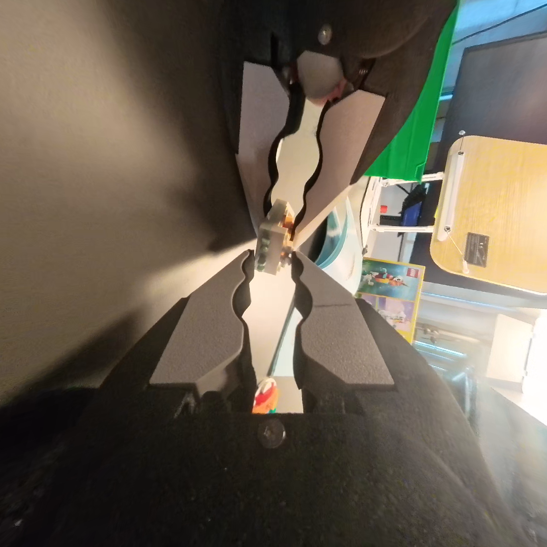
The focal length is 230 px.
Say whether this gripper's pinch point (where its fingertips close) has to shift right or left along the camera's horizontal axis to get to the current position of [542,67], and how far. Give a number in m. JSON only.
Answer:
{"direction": "right", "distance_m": 1.061}

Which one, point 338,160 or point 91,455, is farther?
point 338,160

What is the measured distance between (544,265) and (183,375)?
0.666 m

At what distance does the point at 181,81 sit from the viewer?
0.104 m

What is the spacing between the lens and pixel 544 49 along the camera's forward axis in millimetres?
870

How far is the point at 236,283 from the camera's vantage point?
0.104 metres

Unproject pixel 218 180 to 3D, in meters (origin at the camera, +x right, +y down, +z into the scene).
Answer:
(-0.032, -0.054, 0.135)

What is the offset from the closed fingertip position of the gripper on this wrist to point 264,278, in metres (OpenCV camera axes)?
(-0.008, 0.018, 0.048)

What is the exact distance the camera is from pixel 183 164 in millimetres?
113

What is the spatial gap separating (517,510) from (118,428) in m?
5.498

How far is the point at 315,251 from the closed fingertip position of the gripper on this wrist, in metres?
0.159

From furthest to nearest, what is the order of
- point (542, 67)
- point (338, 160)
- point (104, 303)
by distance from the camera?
point (542, 67), point (338, 160), point (104, 303)

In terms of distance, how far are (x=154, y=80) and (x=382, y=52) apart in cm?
9.4

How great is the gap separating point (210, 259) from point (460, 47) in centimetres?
304.9

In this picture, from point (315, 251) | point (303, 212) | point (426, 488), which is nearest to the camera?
point (426, 488)

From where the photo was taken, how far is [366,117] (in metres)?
0.110

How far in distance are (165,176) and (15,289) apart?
0.068 m

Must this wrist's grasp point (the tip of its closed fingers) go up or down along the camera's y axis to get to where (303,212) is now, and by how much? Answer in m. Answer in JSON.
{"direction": "up", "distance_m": 0.026}

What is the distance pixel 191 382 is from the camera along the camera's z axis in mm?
64

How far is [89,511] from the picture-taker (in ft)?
0.132

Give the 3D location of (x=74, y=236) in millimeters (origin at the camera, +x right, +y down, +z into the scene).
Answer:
(-71, -13, 82)

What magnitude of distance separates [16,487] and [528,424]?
5.276 m

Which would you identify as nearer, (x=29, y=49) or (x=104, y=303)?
(x=29, y=49)

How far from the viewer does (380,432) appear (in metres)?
0.050

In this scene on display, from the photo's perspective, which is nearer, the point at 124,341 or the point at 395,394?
the point at 395,394

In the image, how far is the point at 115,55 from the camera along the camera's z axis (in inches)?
3.21

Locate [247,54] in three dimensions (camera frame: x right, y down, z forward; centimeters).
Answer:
(-1.2, -10.0, 10.5)
